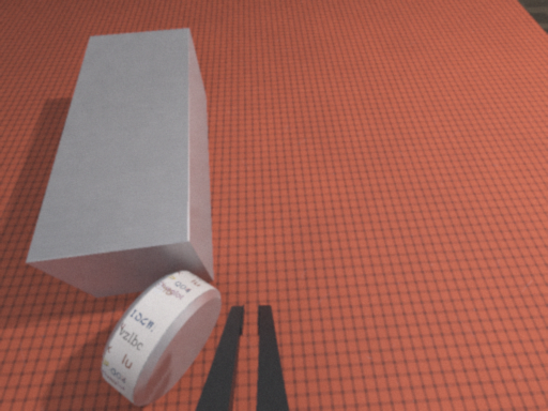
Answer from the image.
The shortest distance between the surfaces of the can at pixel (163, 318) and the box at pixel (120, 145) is 5 mm.
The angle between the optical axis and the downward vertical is 30 deg.
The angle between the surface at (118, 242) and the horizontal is 0 deg.
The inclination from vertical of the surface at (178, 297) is 59 deg.
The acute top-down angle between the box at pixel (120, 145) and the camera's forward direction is 7 deg.
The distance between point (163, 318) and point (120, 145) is 142 mm.
